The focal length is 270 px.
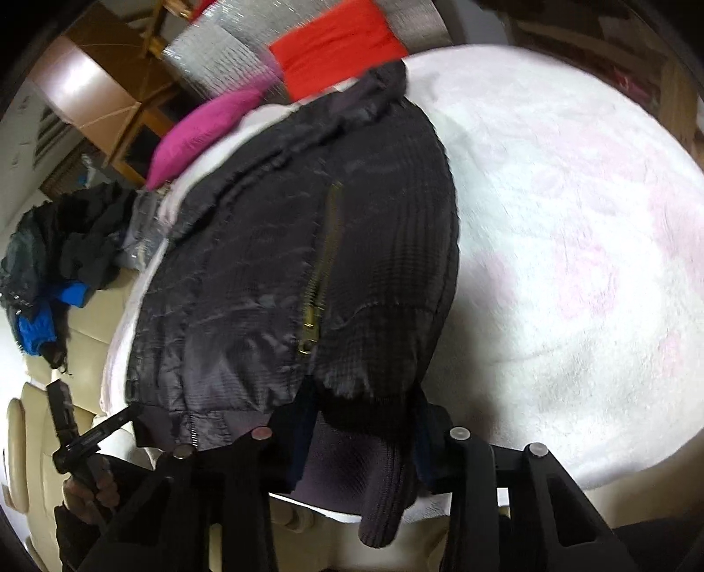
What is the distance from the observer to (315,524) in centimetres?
51.5

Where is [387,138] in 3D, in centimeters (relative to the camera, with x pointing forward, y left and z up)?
(21.1, -2.9, 15.5)

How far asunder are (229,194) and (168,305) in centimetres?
17.9

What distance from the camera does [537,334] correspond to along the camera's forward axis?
0.115 m

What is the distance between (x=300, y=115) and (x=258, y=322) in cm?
31.5

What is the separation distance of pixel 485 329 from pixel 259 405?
5.45 inches

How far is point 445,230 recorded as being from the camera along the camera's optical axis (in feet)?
0.456

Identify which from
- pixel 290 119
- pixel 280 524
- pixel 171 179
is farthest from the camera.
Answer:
pixel 171 179

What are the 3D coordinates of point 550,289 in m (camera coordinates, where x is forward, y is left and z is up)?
(0.118, -0.104, 0.011)

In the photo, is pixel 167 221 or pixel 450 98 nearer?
pixel 450 98

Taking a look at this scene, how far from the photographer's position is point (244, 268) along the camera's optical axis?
8.30 inches

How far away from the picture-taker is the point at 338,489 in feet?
0.375

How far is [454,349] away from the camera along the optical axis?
13.7 centimetres

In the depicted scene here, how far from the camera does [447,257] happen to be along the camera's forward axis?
0.134 meters

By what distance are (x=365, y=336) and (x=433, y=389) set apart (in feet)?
0.172

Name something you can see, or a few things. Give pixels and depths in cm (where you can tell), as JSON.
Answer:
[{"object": "beige sofa", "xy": [83, 334]}, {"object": "jacket", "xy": [307, 246], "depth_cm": 19.3}]

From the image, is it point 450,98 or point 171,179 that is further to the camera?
point 171,179

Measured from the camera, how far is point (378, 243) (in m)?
0.149
